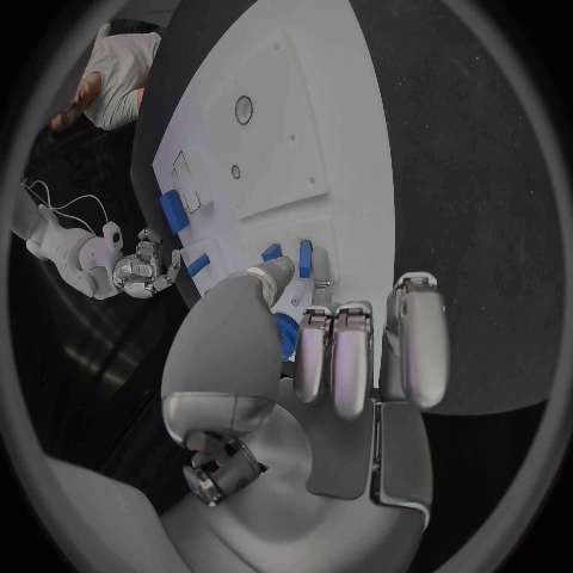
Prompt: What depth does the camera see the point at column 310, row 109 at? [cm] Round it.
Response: About 9 cm from the camera.

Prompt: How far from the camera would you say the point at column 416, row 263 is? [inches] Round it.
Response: It's about 4 in away.

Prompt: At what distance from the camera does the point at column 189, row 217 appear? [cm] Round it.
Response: 24 cm from the camera.

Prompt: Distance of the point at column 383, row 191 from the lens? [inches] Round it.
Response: The depth is 4 in.

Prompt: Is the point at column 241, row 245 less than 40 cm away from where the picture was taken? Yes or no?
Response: yes

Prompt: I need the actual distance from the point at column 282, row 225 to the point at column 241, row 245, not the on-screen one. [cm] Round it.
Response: I get 7 cm.

